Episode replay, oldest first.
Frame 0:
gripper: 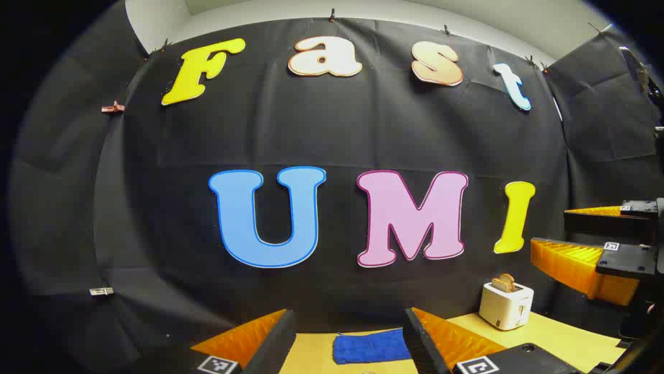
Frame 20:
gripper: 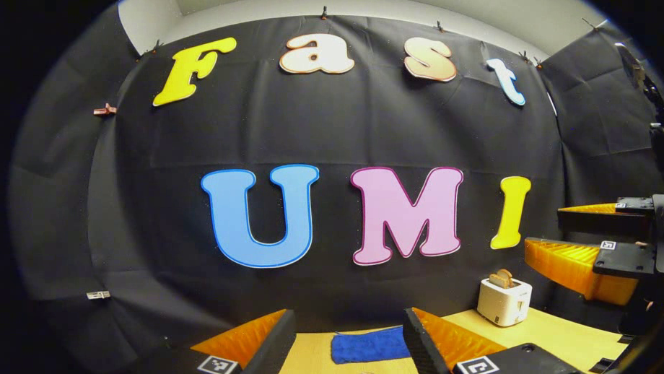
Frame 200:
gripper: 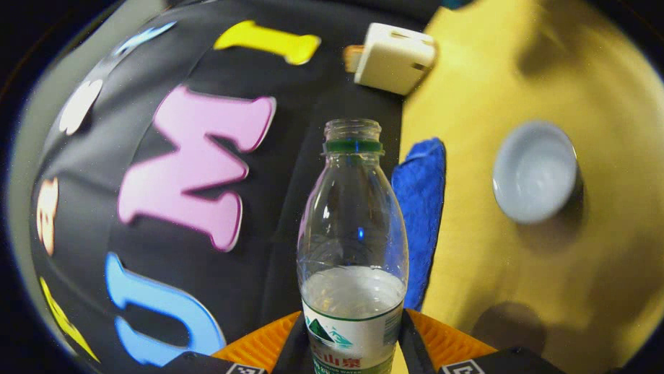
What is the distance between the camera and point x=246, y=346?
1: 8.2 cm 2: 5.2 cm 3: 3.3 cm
1
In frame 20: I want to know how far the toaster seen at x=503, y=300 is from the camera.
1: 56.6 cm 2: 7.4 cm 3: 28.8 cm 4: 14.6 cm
1
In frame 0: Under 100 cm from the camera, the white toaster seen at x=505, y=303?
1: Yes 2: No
1
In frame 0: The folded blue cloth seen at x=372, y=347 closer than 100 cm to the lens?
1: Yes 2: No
1
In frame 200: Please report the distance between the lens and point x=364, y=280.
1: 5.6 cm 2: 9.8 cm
2
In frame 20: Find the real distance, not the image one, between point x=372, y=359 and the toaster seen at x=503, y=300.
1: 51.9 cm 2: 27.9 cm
1
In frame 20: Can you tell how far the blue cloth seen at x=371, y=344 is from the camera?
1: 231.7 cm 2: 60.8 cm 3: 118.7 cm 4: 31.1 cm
2
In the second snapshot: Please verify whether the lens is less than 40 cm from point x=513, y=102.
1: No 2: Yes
1
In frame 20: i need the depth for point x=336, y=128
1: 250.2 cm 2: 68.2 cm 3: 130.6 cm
2
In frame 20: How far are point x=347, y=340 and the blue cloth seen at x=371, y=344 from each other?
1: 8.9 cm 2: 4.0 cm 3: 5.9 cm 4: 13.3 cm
1
